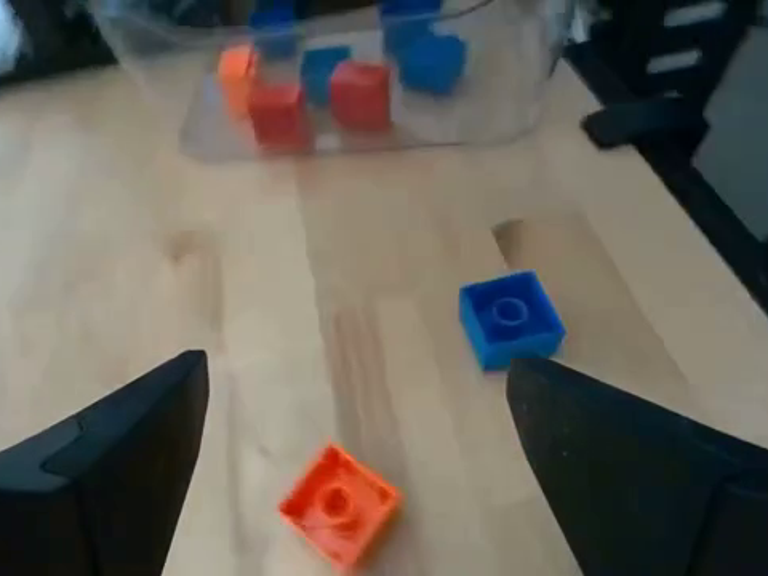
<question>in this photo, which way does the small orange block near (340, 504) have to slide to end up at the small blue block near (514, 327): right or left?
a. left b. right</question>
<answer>b.</answer>
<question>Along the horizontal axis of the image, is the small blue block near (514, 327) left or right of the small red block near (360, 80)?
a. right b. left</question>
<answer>a.</answer>
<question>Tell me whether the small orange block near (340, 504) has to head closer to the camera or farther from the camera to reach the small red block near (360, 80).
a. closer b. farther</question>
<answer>b.</answer>
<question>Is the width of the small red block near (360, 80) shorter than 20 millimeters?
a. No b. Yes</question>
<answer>a.</answer>
